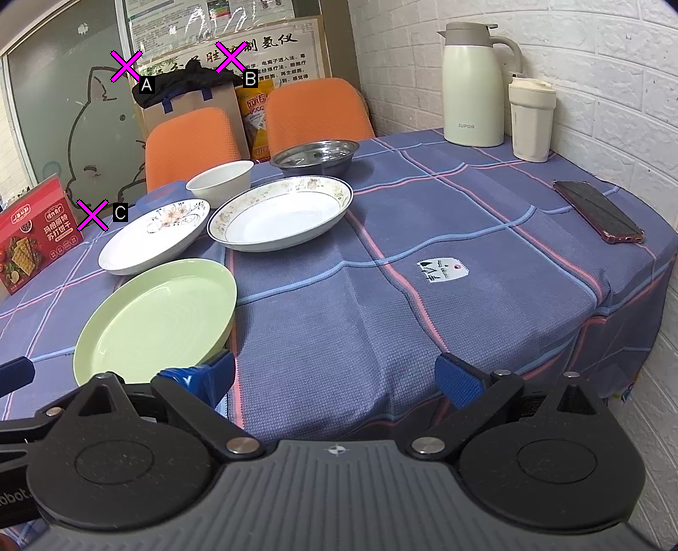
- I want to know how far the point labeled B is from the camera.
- 114.1 centimetres.
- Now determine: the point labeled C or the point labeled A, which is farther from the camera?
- The point labeled C.
